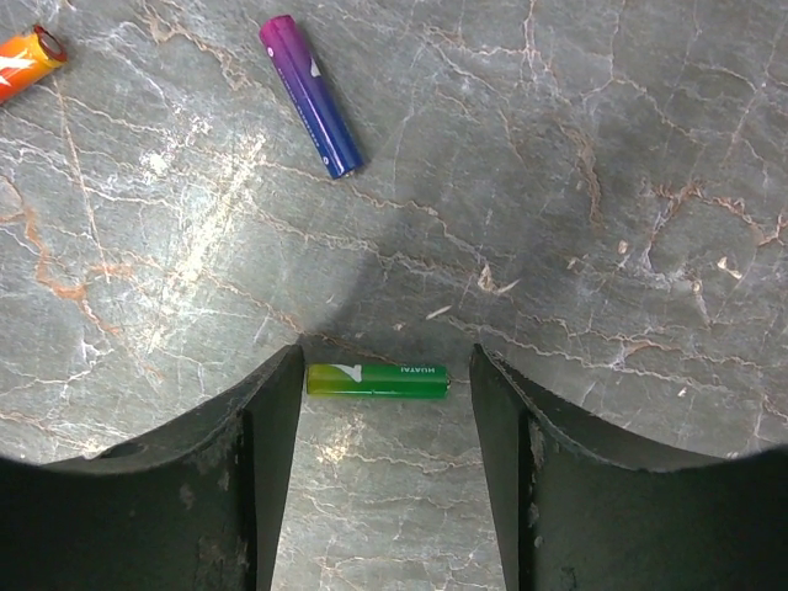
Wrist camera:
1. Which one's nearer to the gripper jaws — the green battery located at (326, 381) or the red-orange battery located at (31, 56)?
The green battery
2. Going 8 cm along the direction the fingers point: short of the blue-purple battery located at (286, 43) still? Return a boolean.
False
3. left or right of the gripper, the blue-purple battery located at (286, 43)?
Left
